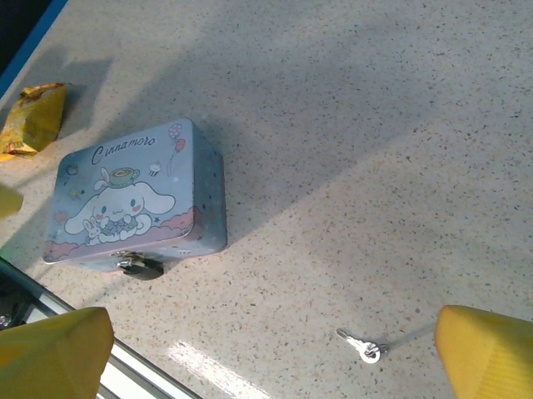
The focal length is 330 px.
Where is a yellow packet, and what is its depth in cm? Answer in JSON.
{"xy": [33, 116], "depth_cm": 47.8}
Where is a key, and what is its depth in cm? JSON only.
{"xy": [364, 348], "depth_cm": 27.6}
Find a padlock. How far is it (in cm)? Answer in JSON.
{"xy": [142, 267], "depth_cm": 33.8}
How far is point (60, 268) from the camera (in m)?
0.413
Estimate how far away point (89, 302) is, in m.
0.381
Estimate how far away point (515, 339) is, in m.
0.069
